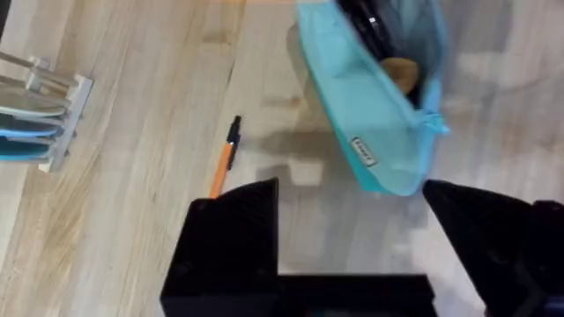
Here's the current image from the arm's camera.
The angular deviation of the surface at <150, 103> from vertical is 90°.
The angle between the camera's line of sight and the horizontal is 82°.
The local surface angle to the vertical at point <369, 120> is 40°.
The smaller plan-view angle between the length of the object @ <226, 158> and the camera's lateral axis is 73°.
